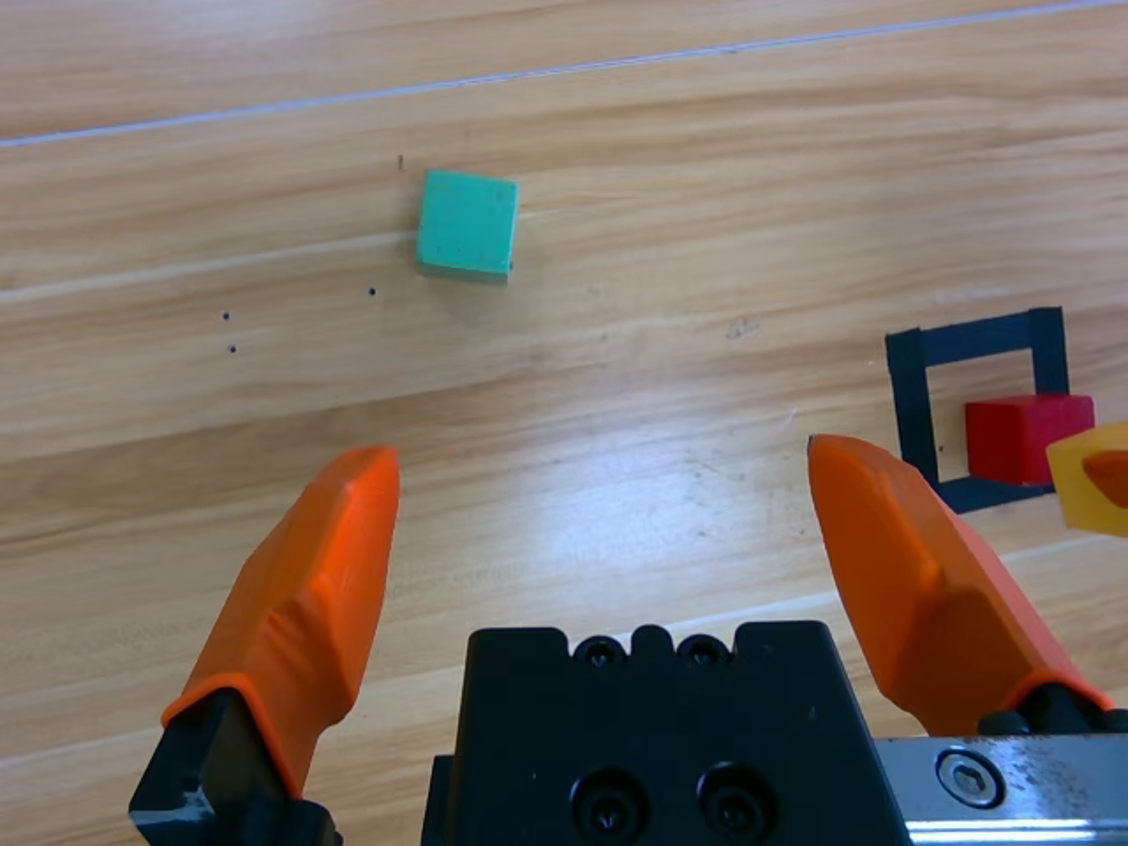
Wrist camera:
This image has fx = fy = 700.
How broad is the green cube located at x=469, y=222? About 4.2cm.
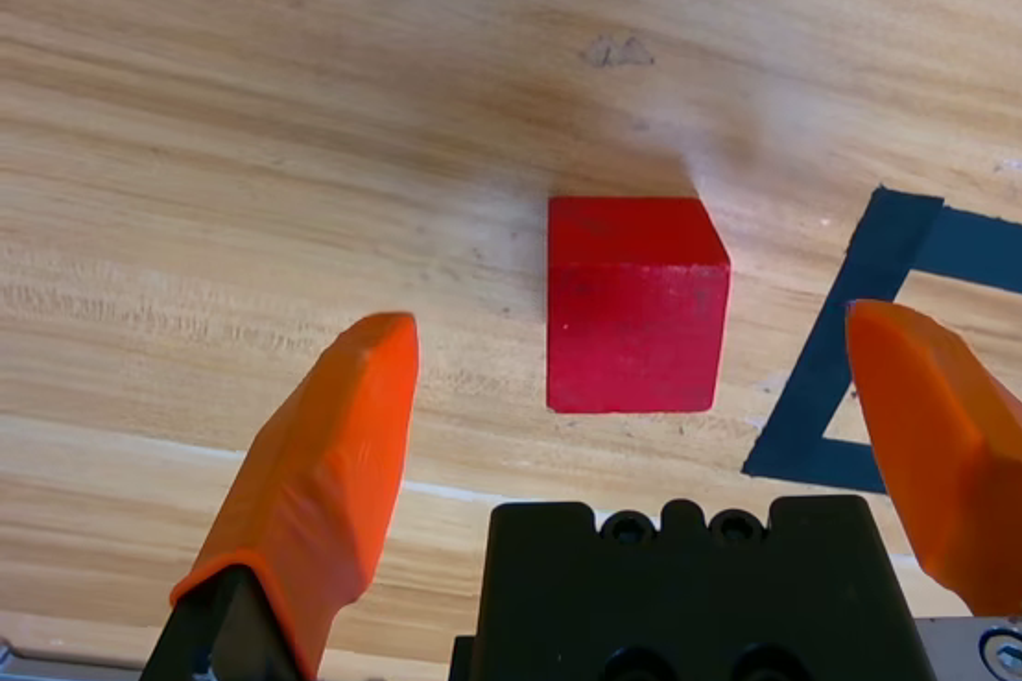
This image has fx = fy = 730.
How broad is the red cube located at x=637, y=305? About 4.0cm.
